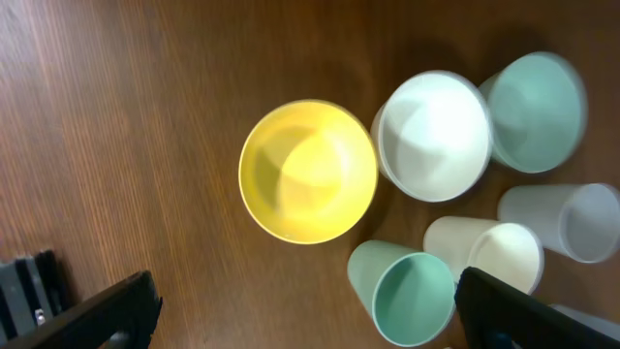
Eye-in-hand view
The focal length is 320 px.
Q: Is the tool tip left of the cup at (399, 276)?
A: yes
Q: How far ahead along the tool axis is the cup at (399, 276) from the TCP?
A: 6.6 inches
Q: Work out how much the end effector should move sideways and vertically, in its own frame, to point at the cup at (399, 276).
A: right 3.5 inches / down 6.2 inches
